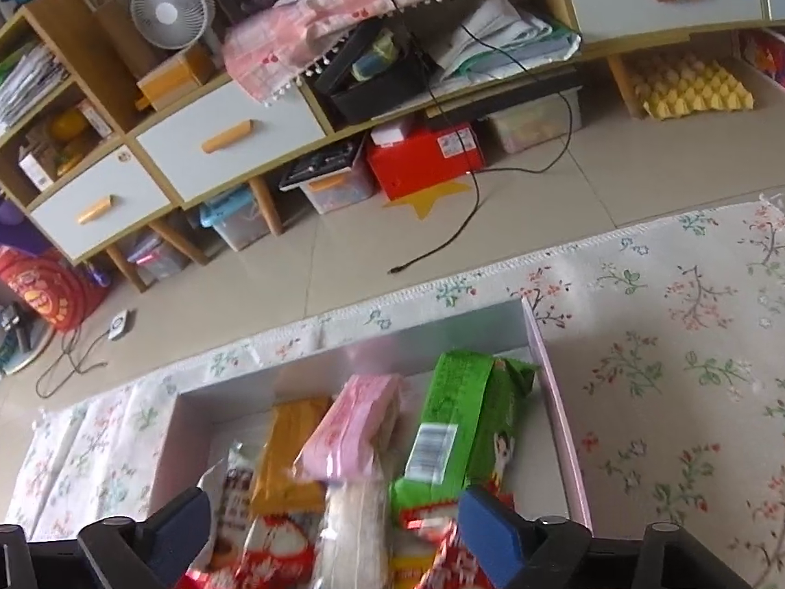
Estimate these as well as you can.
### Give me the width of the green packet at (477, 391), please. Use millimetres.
50 millimeters.

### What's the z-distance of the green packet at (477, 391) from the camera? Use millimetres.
251 millimeters.

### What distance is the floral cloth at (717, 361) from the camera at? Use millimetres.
238 millimeters.

